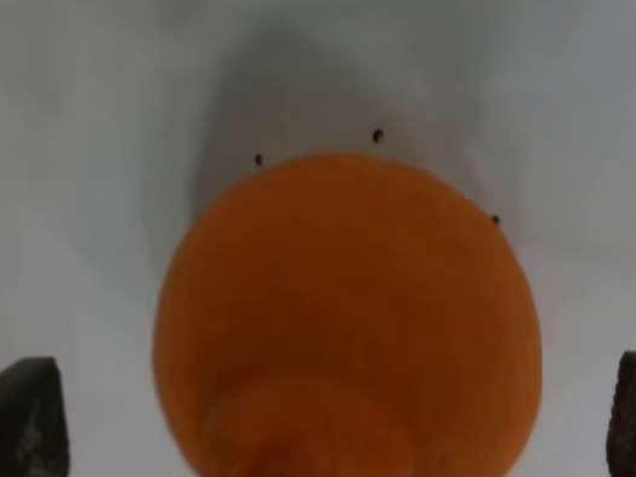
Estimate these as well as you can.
Of the spot at x=373, y=300 and the spot at x=467, y=120, the one farther from the camera is the spot at x=467, y=120.
Of the two, the spot at x=399, y=386 and the spot at x=155, y=442, the one nearest the camera is the spot at x=399, y=386.
The spot at x=166, y=165 is at a depth of 176mm.
The spot at x=21, y=211 is at a depth of 180mm.
In camera coordinates, the spot at x=405, y=96 has a depth of 169mm.
The 3D distance between the spot at x=166, y=165 and the spot at x=373, y=300 comes to 75mm.
